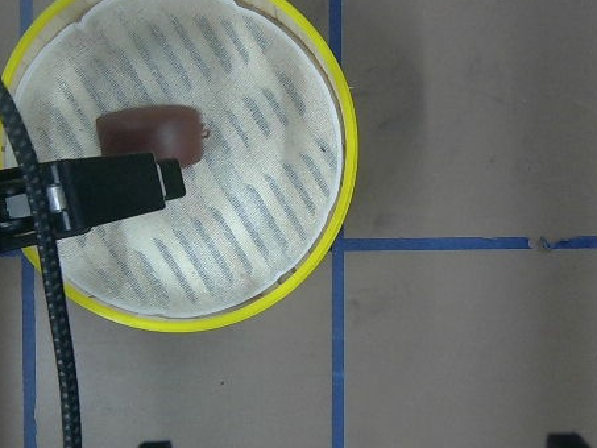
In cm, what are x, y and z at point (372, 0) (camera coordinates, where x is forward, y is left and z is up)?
(48.1, -5.9, 17.7)

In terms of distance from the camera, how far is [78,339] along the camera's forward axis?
488mm

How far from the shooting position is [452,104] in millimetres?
482

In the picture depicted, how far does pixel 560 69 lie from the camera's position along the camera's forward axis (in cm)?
48.0

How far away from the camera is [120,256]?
409mm

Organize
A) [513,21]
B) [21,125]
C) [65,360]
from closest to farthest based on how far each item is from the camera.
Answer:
[21,125] < [65,360] < [513,21]

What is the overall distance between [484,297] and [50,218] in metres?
0.350

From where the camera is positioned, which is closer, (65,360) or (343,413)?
(65,360)

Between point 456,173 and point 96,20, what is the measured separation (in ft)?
0.936

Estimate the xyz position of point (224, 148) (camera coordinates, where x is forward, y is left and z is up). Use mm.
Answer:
(406, 49, 50)

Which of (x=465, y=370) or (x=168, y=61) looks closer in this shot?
(x=168, y=61)

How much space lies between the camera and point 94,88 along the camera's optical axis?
1.324ft

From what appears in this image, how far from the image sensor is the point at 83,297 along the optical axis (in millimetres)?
383

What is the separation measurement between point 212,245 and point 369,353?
0.165 meters

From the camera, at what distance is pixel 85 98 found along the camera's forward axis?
1.325 feet

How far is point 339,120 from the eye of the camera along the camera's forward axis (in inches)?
15.43

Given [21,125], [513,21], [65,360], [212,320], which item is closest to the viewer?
[21,125]

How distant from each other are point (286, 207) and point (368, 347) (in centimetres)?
15.1

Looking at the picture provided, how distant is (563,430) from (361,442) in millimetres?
164

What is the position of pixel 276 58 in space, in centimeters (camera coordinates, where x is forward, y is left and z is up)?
(39.9, 1.5, 10.8)

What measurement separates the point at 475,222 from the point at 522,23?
0.163 m

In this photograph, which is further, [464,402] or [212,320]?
[464,402]

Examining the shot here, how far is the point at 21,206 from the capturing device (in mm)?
254
